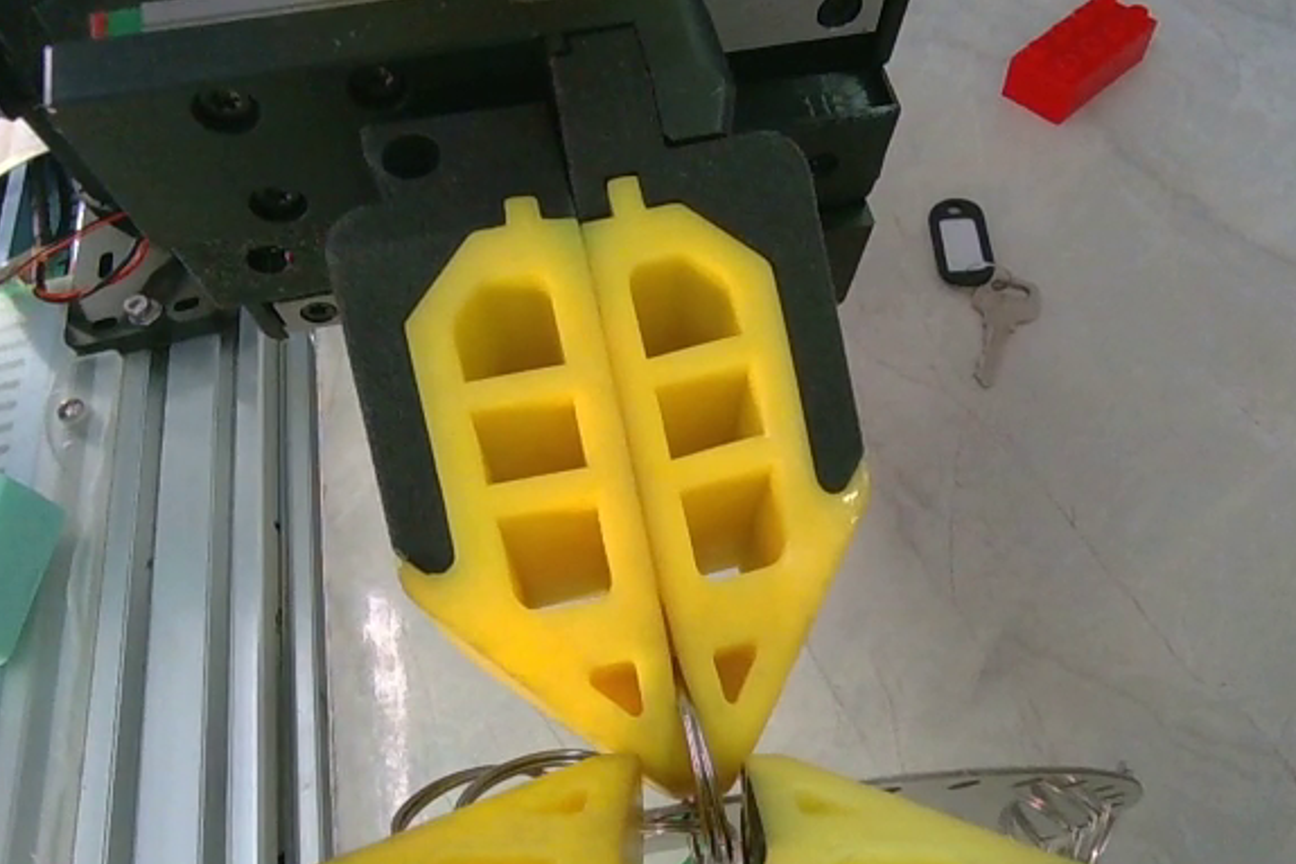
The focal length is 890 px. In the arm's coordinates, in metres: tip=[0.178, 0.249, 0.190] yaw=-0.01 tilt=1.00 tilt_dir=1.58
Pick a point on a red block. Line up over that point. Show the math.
Red block: pixel (1089, 48)
Spot straight below the gripper: (694, 802)
Gap right in the image ≈ 0.173 m
Gap up in the image ≈ 0.338 m
Image right, in the arm's axes = (cos(yaw), sin(yaw)) = (cos(-0.01), sin(-0.01)) = (1.000, -0.010)
Image up, in the arm's axes = (-sin(yaw), cos(yaw)) = (0.010, 1.000)
Move = gap right * image right + gap up * image up = 0.173 * (1.000, -0.010) + 0.338 * (0.010, 1.000) = (0.176, 0.336) m
Target = tip + move = (0.178, 0.249) + (0.176, 0.336) = (0.354, 0.585) m
Length of the move = sqrt(0.176^2 + 0.336^2) = 0.379 m
Lined up before the move (within 0.02 m)? 0.379 >= 0.02, so no
